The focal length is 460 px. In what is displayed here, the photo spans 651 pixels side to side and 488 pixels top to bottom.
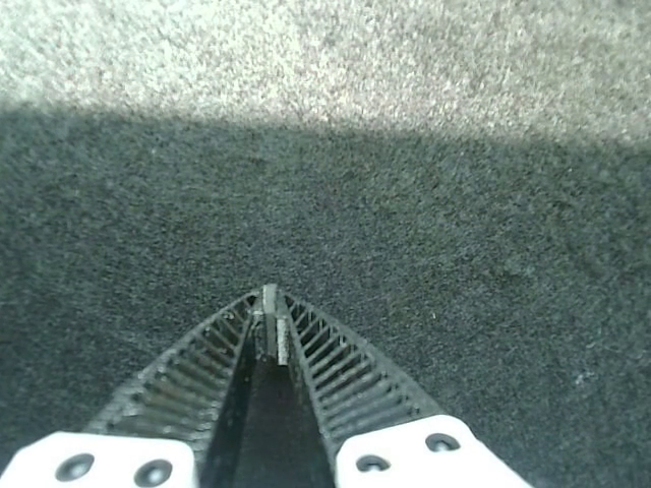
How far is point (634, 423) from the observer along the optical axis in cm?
13.2

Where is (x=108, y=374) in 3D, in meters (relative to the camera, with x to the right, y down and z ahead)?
(-0.057, 0.038, 0.129)

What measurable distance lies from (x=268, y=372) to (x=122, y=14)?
0.107 metres

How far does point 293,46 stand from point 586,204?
9.4cm

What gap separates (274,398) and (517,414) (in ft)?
0.226

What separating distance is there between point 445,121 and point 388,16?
3.3cm

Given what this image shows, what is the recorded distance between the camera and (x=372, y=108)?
130 mm

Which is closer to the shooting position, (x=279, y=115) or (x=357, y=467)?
(x=357, y=467)

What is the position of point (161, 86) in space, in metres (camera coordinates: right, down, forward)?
(-0.042, -0.042, 0.129)

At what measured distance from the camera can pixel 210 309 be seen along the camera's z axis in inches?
5.11

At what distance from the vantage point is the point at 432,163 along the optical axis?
0.131m

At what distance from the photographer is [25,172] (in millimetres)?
129

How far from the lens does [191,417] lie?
0.084m

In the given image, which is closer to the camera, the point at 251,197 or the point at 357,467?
the point at 357,467

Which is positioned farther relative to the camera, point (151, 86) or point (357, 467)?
point (151, 86)

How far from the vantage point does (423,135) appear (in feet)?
0.427

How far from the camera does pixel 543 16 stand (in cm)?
13.0

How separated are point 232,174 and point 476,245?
0.072 metres

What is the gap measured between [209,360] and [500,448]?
0.088m

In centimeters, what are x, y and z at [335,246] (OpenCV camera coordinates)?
(0.6, 0.3, 13.1)

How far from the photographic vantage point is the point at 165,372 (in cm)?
9.4
